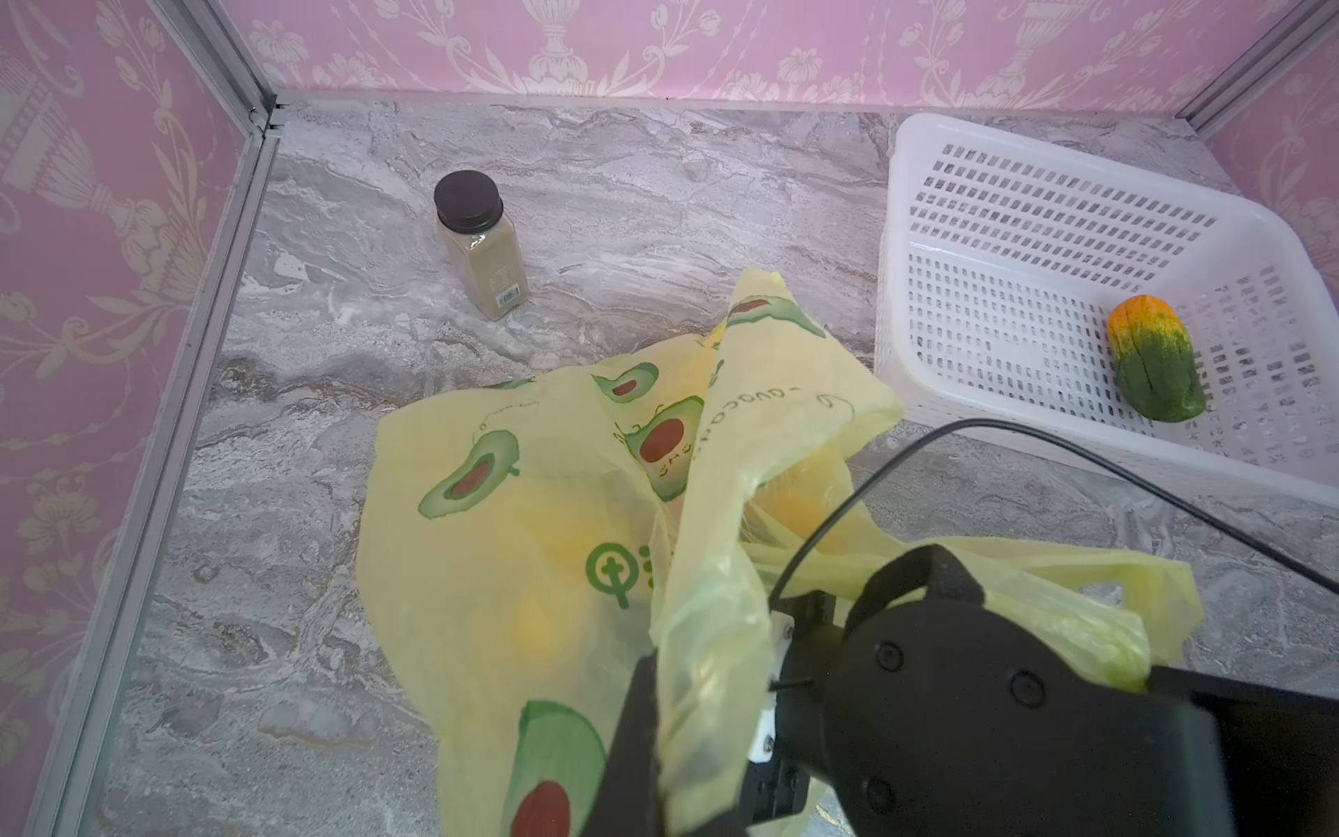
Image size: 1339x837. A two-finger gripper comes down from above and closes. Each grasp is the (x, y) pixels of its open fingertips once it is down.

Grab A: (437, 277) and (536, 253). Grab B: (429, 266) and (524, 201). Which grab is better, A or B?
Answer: B

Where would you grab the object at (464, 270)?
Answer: [[426, 241], [523, 217]]

